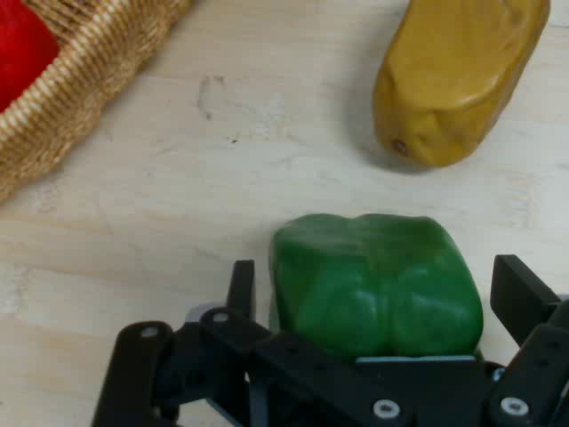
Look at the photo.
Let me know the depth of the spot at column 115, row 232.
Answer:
The depth is 9.6 in.
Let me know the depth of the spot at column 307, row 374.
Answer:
The depth is 4.1 in.
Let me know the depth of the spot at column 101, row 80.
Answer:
The depth is 8.3 in.
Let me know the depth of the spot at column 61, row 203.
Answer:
The depth is 9.8 in.
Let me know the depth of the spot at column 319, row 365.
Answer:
The depth is 4.2 in.
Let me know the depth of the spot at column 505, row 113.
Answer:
The depth is 9.6 in.
